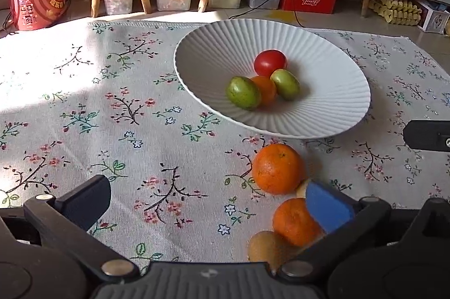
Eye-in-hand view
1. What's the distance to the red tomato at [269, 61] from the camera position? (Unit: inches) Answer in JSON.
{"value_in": 13.1}
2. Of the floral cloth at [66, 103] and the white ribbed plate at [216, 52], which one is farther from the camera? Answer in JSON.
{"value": "white ribbed plate"}
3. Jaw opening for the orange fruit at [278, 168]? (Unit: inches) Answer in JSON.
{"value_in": 1.6}
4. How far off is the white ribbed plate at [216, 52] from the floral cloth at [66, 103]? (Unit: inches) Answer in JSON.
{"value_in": 7.0}
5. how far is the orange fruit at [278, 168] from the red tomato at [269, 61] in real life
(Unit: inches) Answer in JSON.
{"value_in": 5.8}
